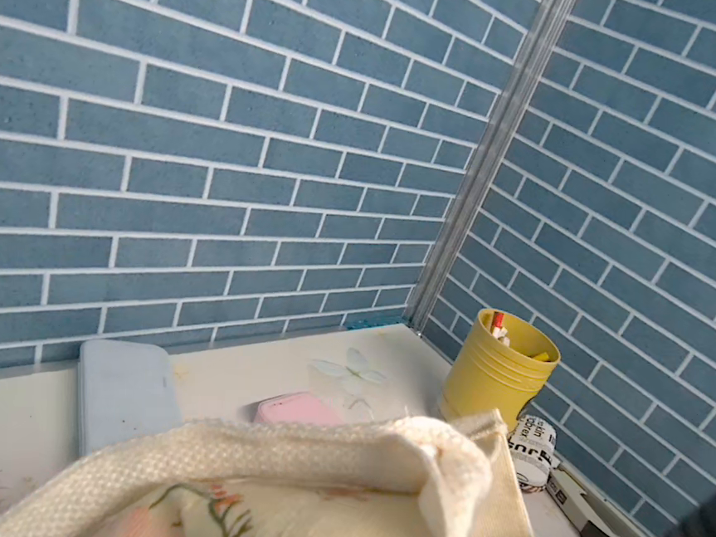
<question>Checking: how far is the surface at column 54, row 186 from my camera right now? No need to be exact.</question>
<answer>about 0.53 meters</answer>
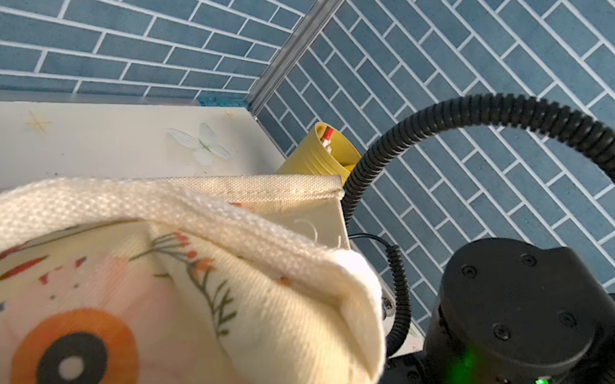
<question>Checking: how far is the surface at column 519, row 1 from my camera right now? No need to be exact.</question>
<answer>about 0.68 meters</answer>
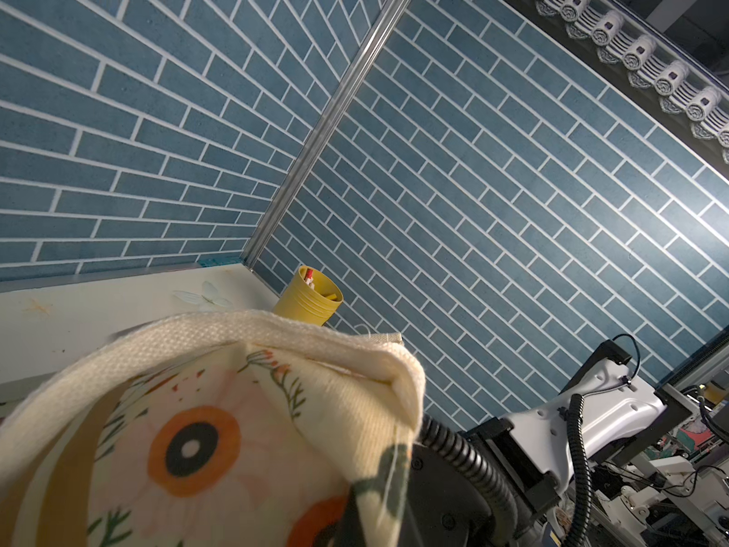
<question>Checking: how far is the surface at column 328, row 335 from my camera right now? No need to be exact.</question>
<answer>about 0.11 meters</answer>
